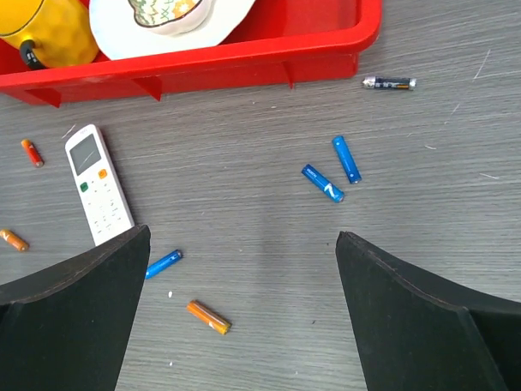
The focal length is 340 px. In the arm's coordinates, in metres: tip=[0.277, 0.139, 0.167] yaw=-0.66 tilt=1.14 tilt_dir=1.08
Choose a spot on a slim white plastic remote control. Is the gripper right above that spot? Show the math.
Slim white plastic remote control: pixel (98, 188)
Spot straight below the gripper: (305, 256)
Offset right in the picture ≈ -0.204 m
Offset up in the picture ≈ 0.070 m
Picture right, in the arm's axes = (cos(yaw), sin(yaw)) = (cos(-0.66), sin(-0.66)) = (0.790, -0.613)
Picture up, in the arm's axes = (-sin(yaw), cos(yaw)) = (0.613, 0.790)
Move = offset right × picture right + offset up × picture up = -0.204 × (0.790, -0.613) + 0.070 × (0.613, 0.790) = (-0.118, 0.180) m
Goal = tip + move = (0.277, 0.139) + (-0.118, 0.180) = (0.159, 0.319) m
Distance to move = √((-0.118)² + 0.180²) = 0.215 m
Lined up (within 0.02 m)? 0.215 ≥ 0.02, so no
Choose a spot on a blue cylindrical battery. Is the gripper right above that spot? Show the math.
Blue cylindrical battery: pixel (310, 172)
Spot straight below the gripper: (305, 256)
Offset right in the picture ≈ 0.010 m
Offset up in the picture ≈ 0.071 m
Picture right, in the arm's axes = (cos(yaw), sin(yaw)) = (cos(-0.66), sin(-0.66)) = (0.790, -0.613)
Picture up, in the arm's axes = (-sin(yaw), cos(yaw)) = (0.613, 0.790)
Move = offset right × picture right + offset up × picture up = 0.010 × (0.790, -0.613) + 0.071 × (0.613, 0.790) = (0.051, 0.050) m
Goal = tip + move = (0.277, 0.139) + (0.051, 0.050) = (0.328, 0.189) m
Distance to move = √(0.051² + 0.050²) = 0.071 m
Lined up (within 0.02 m)? 0.071 ≥ 0.02, so no
